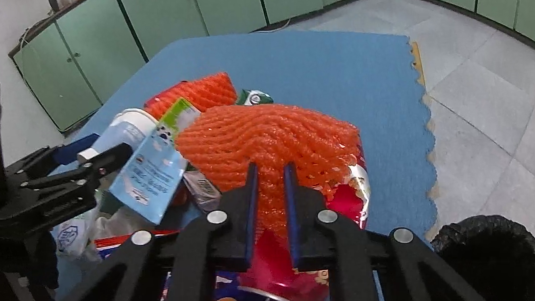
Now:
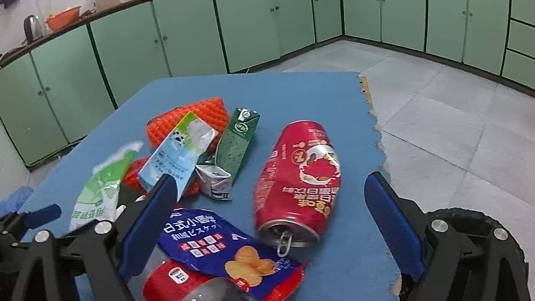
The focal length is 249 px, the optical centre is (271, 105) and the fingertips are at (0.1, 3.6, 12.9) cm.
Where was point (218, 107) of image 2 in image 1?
[221, 86]
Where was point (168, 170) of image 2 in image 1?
[149, 180]
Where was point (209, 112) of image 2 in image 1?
[208, 94]
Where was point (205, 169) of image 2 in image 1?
[193, 179]
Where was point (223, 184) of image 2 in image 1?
[211, 204]
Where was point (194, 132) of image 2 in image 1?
[184, 125]
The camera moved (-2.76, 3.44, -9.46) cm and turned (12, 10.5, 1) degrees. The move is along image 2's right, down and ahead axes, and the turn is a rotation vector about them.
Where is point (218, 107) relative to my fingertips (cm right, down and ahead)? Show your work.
In image 1: (221, 86)
Lens distortion: small
With the camera's turn undone = (221, 86) rotated by (-12, -10.5, -1) degrees = (171, 140)
Parallax in x = 171 - 218 = -47 px
Pixels from centre = 171 - 271 = -100 px
Depth = (focal length * move right - pixels from centre * move ahead) / parallax = (249 * (-2.76) - (-100) * (-9.46)) / (-47) = (-687.24 - 946) / (-47) = -1633.24 / (-47) = 34.7 cm
Right of the camera = (x - centre x) * depth / focal length = (218 - 271) * 34.7 / 249 = -7.4 cm
Down from the camera = (y - centre y) * depth / focal length = (107 - 105) * 34.7 / 249 = 0.3 cm
Offset = (right, down, depth) - fingertips = (-7.4, 0.3, 34.7) - (0.1, 3.6, 12.9) = (-7.5, -3.3, 21.8) cm
Between the fingers? no
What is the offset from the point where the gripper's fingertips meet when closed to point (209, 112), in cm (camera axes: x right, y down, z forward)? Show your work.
In image 1: (208, 94)
Lens distortion: small
With the camera's turn undone = (208, 94) rotated by (-12, -10.5, -1) degrees = (155, 149)
Parallax in x = 155 - 209 = -54 px
Pixels from centre = 155 - 271 = -116 px
Depth = (focal length * move right - pixels from centre * move ahead) / parallax = (249 * (-2.76) - (-116) * (-9.46)) / (-54) = (-687.24 - 1097.36) / (-54) = -1784.6 / (-54) = 33.0 cm
Right of the camera ~ -8.5 cm
Down from the camera ~ 0.9 cm
Offset = (right, down, depth) - fingertips = (-8.5, 0.9, 33.0) - (0.1, 3.6, 12.9) = (-8.6, -2.7, 20.1) cm
Between the fingers? no
